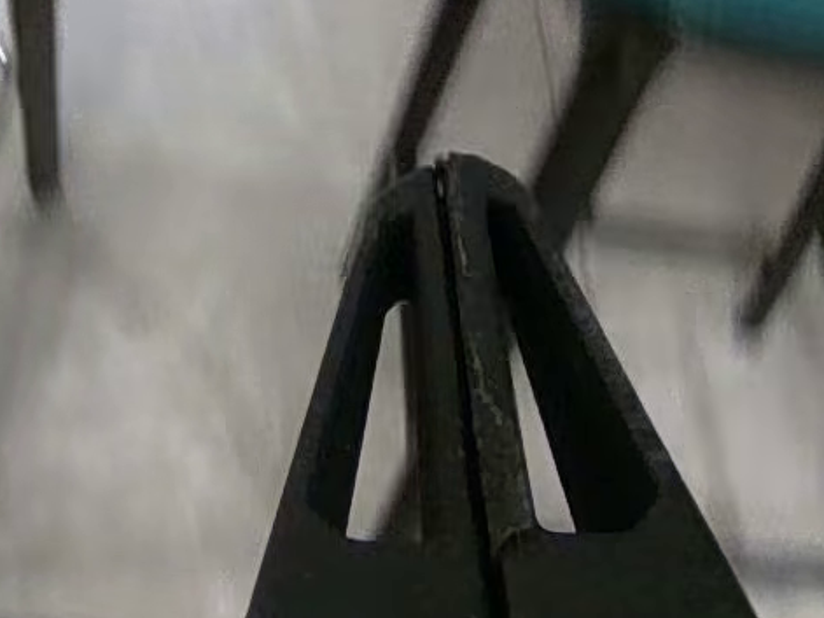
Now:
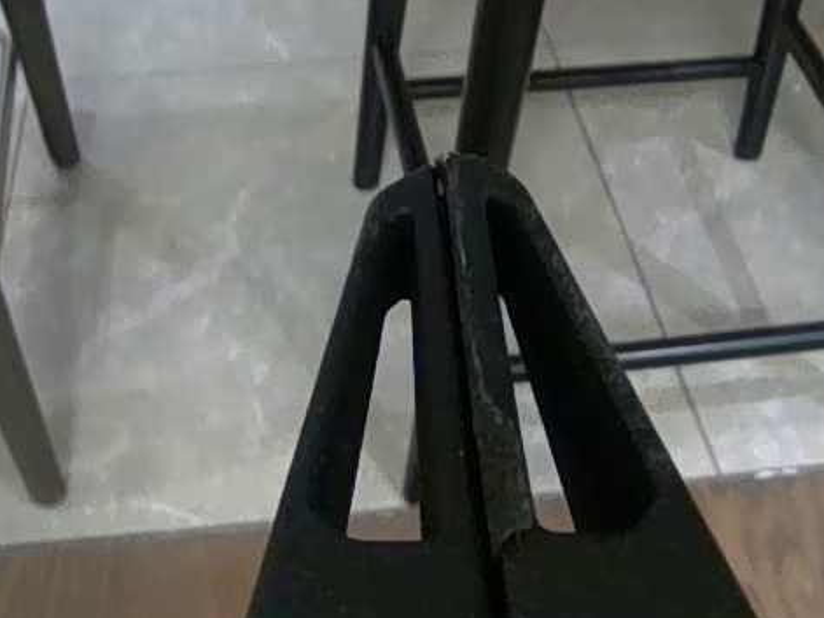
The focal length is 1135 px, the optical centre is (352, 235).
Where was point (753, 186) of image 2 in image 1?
[748, 379]
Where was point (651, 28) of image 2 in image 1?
[671, 176]
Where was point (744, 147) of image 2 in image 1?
[747, 329]
